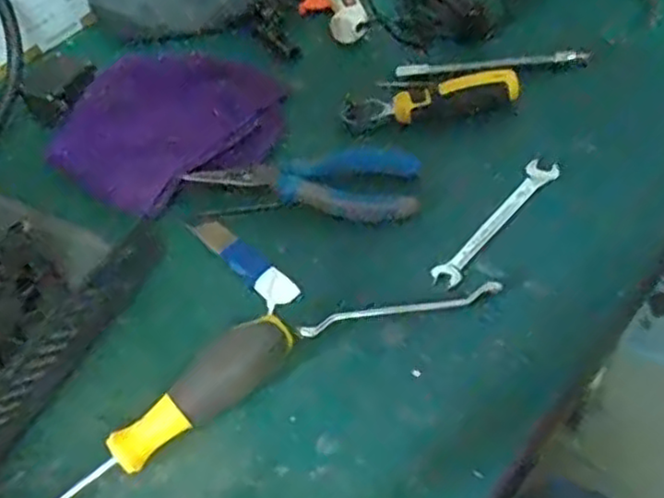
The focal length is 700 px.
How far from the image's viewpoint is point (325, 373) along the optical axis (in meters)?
0.395

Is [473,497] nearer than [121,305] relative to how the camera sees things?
Yes

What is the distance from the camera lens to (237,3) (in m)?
0.599

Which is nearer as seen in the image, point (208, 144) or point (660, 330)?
point (208, 144)

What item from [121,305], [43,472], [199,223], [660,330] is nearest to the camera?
[43,472]

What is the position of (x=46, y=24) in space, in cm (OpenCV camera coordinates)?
(-26.3, -20.7, 64.3)

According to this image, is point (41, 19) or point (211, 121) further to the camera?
point (41, 19)

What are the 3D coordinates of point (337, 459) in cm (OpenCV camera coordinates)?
(0.3, 11.0, 36.8)

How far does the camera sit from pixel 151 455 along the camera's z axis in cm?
37.1

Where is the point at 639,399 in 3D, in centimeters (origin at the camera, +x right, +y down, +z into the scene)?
(53.9, 26.4, 124.1)

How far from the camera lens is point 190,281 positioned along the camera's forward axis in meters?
0.449

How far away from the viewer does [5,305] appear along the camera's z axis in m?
0.383

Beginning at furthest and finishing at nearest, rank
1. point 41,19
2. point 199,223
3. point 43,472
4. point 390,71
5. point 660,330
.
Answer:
point 660,330 > point 41,19 > point 390,71 > point 199,223 > point 43,472

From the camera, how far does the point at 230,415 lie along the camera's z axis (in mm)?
388

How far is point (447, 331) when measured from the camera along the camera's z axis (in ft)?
1.317

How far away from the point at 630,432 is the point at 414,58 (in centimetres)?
93.2

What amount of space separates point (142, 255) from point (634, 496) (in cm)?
105.5

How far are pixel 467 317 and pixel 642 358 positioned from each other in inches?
38.99

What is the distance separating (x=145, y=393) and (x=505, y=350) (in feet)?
0.677

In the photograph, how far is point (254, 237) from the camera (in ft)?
1.536

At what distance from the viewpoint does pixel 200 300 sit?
0.439 meters

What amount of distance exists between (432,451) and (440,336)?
0.219 feet

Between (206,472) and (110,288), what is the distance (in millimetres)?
139
